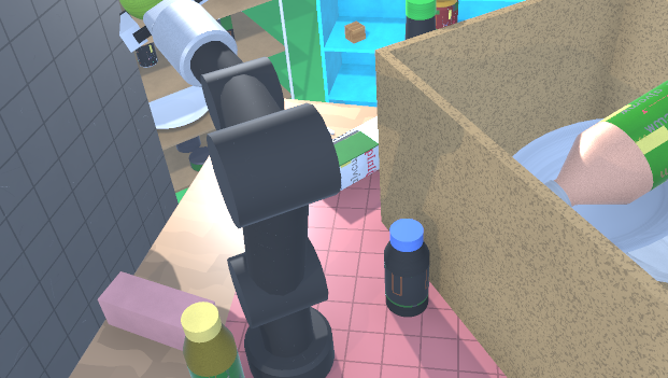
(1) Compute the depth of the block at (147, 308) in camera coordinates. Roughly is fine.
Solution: Around 26 inches
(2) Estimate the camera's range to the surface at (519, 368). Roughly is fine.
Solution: Around 23 inches
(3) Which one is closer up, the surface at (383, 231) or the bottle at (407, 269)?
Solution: The bottle at (407, 269)
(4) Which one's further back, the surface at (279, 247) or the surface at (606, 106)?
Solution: The surface at (606, 106)
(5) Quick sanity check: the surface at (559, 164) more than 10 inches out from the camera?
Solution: Yes
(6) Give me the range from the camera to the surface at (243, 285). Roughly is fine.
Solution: Around 21 inches
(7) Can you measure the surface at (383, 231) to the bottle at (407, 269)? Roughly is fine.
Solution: Around 5 inches
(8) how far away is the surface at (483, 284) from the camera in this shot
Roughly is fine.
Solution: Around 24 inches
